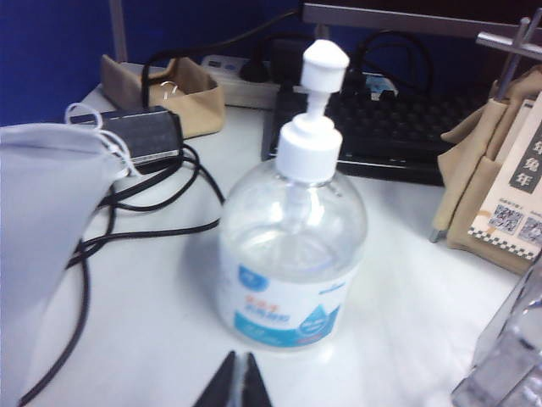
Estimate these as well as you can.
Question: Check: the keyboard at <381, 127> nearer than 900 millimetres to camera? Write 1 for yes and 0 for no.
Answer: 1

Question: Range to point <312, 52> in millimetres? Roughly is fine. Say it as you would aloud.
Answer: one hundred seventy-two millimetres

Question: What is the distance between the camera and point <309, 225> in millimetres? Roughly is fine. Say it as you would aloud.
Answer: two hundred two millimetres

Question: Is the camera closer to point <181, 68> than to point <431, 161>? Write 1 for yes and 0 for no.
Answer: 0

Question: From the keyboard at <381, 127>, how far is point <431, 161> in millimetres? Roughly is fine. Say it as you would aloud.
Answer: sixty-four millimetres

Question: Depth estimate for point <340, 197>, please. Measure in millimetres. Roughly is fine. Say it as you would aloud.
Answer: two hundred eight millimetres

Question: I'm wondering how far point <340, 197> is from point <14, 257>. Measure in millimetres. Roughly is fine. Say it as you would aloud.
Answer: one hundred ninety-six millimetres

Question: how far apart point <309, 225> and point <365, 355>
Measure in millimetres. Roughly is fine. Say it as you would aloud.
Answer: one hundred three millimetres

